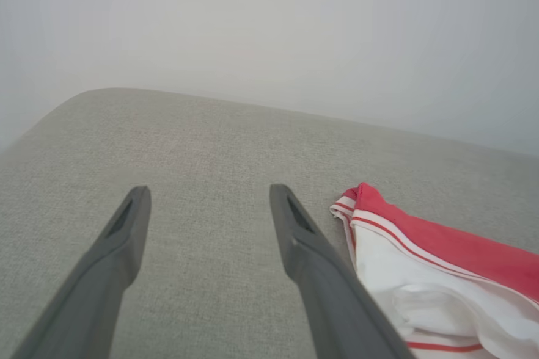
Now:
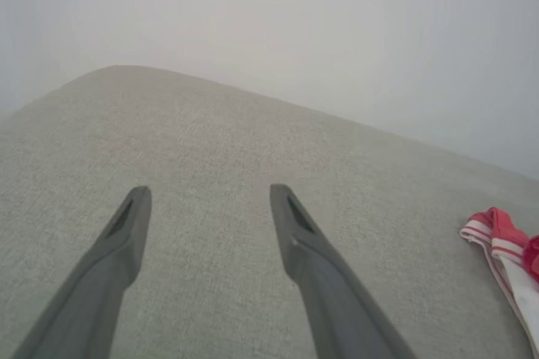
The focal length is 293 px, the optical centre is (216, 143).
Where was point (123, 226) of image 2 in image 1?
on the gripper
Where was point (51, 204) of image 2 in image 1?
[32, 273]
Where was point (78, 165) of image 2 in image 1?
[57, 223]
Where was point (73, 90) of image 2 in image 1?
[47, 130]
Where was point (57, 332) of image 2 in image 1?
on the gripper
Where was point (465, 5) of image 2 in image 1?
out of view
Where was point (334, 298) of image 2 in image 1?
on the gripper
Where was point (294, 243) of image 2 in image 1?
on the gripper
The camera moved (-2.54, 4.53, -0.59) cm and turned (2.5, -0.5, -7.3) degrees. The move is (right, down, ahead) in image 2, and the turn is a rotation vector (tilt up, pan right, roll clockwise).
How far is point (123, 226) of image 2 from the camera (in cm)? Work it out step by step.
Same point in image 1: it moves with the camera, so can't triangulate
Estimated depth ≈ 8.4 cm
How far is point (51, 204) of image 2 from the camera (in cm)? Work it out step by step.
Same point in image 1: (32, 273)
Lens distortion: small
Without the rotation = (32, 273) rotated by (-2.5, 0.5, 7.3) degrees = (16, 263)
Shift in y = 263 - 204 = 59 px
Pixels from centre = 263 - 143 = 120 px
Depth = (focal length × move down - pixels from centre × move ahead) / shift = (293 × 4.53 - 120 × (-0.59)) / 59 = (1327.29 - (-70.8)) / 59 = 1398.09 / 59 = 23.7 cm
